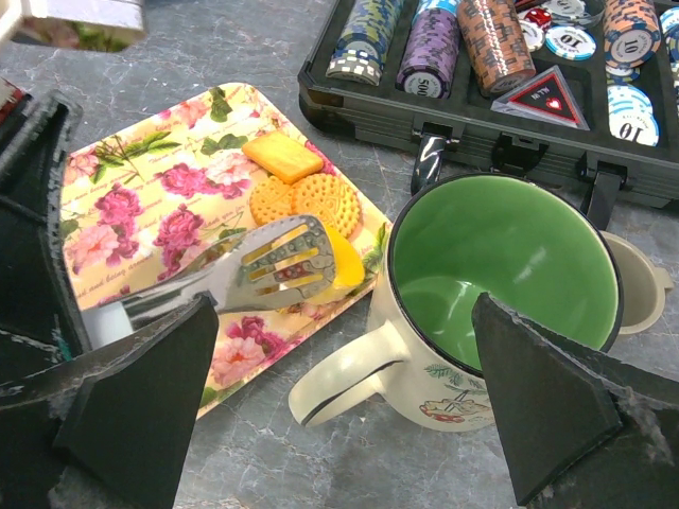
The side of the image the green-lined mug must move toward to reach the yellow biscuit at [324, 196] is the left.
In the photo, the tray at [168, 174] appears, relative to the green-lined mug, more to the left.
